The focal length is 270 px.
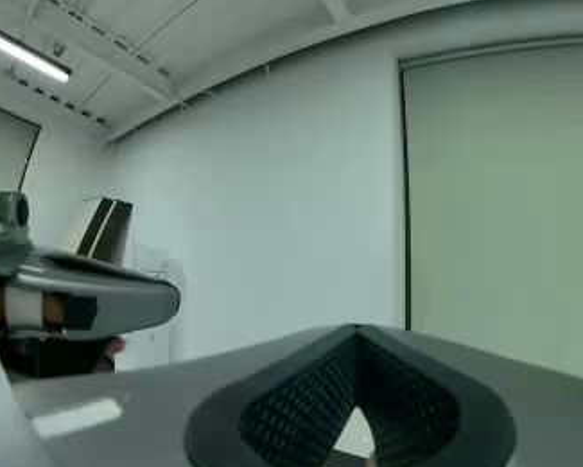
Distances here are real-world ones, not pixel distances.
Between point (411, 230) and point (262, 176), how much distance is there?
0.920 meters

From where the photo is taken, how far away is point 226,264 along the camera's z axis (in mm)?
1681

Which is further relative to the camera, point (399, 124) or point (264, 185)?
point (264, 185)

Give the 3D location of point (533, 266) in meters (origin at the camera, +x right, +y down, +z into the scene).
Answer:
(1.013, 0.184, 0.857)

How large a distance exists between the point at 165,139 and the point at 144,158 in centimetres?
42.3

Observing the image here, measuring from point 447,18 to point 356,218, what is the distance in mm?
1257

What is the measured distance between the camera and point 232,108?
1.960m

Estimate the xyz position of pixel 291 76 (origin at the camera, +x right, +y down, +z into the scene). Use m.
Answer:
(-0.039, -1.056, 1.647)

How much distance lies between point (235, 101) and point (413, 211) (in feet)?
5.147

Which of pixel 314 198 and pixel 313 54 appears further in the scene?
pixel 313 54

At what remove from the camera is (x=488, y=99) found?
1.018 m

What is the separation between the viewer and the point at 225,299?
5.412 ft

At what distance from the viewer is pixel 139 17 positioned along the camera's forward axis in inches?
61.64

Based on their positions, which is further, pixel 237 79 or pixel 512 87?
pixel 237 79

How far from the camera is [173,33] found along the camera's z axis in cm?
171.4

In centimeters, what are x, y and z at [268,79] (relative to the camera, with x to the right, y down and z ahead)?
(-21.0, -109.8, 178.1)

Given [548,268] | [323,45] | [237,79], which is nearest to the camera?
[548,268]

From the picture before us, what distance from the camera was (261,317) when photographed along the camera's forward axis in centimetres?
146.4

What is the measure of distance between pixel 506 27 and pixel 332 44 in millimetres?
1086

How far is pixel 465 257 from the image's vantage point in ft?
3.470

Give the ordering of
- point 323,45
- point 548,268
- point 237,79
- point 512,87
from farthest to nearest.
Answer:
1. point 237,79
2. point 323,45
3. point 512,87
4. point 548,268

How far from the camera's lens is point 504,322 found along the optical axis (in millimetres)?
917

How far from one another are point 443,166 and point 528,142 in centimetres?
44.1
